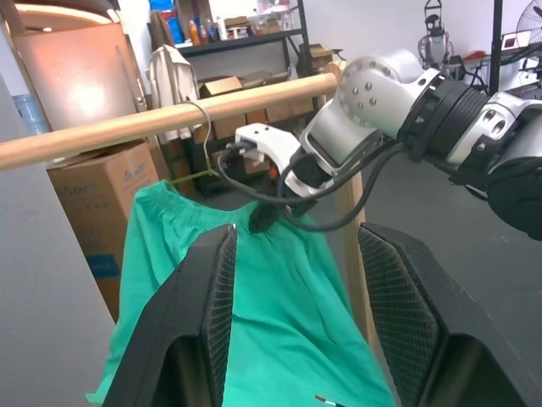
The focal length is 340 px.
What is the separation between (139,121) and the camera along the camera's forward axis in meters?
0.329

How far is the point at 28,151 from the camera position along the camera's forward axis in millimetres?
306

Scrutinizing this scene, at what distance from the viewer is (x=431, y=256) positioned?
7.7 cm

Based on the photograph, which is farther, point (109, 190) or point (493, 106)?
point (109, 190)

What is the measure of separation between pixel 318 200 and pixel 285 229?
56 millimetres

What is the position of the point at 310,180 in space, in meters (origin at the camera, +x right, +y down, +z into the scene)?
(0.037, -0.024, 0.322)

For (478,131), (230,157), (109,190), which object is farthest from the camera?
(109,190)

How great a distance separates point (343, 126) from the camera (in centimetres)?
28.8

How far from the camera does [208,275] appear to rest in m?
0.074

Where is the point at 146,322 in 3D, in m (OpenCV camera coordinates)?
(-0.025, 0.023, 0.066)

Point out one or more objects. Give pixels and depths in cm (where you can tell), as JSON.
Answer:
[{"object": "wooden rail", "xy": [128, 123], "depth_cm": 32.6}, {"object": "wire hanger", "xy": [208, 164]}, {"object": "shorts", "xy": [255, 306]}]

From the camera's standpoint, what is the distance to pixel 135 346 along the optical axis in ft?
0.204

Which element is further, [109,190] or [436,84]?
[109,190]

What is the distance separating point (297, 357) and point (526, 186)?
263mm

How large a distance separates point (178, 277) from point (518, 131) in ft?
0.882

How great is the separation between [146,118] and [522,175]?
320 mm

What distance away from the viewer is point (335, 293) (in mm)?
375

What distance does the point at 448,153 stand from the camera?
0.255 m
